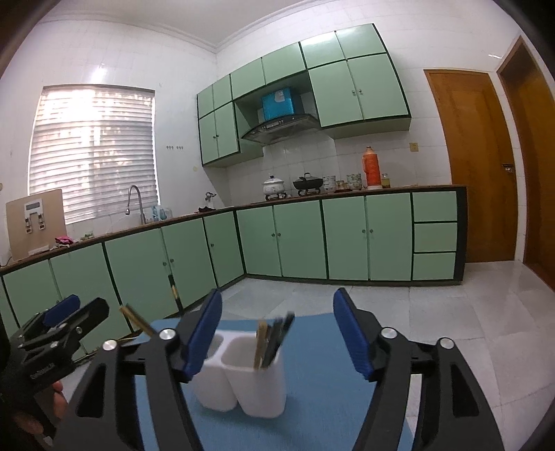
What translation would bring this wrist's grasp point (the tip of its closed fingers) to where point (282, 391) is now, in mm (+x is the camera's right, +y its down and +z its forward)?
(5, 177, 109)

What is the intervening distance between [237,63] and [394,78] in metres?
2.359

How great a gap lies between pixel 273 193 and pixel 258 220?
1.058 feet

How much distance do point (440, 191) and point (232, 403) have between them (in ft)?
5.411

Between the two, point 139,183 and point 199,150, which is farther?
point 199,150

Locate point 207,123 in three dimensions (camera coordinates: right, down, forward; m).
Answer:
(-0.859, -1.395, 2.265)

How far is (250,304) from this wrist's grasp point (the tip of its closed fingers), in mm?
1657

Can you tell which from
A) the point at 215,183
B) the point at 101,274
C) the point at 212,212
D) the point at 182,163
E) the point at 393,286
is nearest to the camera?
the point at 101,274

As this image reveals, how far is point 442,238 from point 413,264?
0.314m

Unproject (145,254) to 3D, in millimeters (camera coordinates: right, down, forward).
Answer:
(-960, 128, 1329)

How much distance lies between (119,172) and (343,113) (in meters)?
2.100

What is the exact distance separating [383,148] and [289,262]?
1462mm

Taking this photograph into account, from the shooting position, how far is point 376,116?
1362 mm

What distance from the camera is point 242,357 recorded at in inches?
10.16

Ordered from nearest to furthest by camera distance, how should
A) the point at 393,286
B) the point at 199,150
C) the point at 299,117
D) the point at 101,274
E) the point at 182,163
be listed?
the point at 101,274
the point at 393,286
the point at 299,117
the point at 182,163
the point at 199,150

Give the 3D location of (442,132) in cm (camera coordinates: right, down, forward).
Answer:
(158.7, -100.9, 140.1)

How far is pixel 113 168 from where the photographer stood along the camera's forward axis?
4.902ft

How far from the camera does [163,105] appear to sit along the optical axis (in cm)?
189.0

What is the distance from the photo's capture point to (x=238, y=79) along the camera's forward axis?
1.897m

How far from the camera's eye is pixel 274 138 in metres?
2.249

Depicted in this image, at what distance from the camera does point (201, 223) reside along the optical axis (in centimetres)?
181.5

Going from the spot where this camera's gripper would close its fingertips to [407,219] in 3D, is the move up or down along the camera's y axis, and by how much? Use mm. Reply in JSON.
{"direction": "up", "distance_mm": 167}

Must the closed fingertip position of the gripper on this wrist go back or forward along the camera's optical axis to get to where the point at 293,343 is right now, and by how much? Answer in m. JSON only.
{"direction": "forward", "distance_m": 0.284}

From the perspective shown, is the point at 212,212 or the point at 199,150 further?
the point at 199,150

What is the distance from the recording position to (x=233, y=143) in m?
2.128

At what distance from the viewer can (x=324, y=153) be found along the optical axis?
2.102 meters

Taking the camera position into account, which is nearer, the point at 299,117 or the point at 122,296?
the point at 122,296
